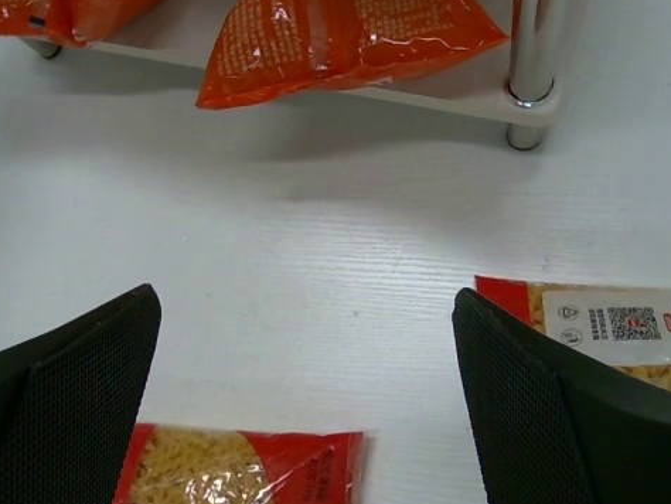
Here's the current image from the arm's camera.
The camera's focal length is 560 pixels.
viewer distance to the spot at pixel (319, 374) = 39 centimeters
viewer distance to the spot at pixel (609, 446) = 7 centimeters
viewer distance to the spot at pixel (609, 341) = 29 centimeters
